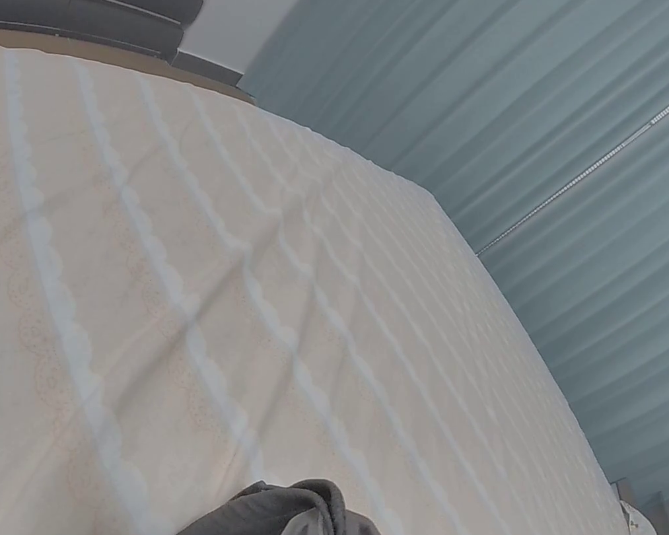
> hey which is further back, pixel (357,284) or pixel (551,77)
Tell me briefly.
Pixel (551,77) lies farther out.
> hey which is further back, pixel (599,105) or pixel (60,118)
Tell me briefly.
Pixel (599,105) lies farther out.
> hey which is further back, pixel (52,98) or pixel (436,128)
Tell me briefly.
Pixel (436,128) lies farther out.
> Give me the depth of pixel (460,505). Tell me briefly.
The camera is 27.5 cm from pixel (460,505).
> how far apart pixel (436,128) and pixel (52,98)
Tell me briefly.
Straight line: 156.5 cm.
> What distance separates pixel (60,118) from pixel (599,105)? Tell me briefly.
It comes to 170.1 cm.
